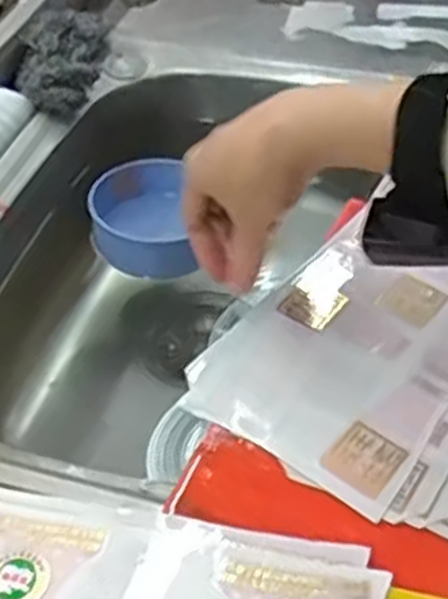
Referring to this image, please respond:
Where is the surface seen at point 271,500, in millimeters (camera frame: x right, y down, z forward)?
(25, 108, 457)

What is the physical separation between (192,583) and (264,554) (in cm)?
3.9

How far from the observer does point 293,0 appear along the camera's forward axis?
86.9 cm

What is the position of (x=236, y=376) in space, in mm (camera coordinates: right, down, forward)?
(7, 46, 517)

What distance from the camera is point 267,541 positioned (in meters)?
0.438

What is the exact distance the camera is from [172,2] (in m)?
0.860

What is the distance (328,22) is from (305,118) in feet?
1.442

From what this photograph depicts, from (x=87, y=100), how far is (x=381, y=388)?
15.31 inches

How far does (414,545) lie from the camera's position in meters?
0.431

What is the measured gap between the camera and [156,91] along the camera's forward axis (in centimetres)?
79.2

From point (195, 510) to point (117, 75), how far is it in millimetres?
464

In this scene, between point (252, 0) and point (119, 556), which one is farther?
point (252, 0)

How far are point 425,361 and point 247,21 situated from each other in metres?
0.458

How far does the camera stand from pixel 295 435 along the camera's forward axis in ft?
1.597

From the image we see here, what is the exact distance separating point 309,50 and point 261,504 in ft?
1.571

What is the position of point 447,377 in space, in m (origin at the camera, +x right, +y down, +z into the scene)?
(0.132, 0.046, 0.507)

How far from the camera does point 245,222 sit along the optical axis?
0.501 m

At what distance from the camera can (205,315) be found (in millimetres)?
727

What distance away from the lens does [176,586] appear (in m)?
0.424
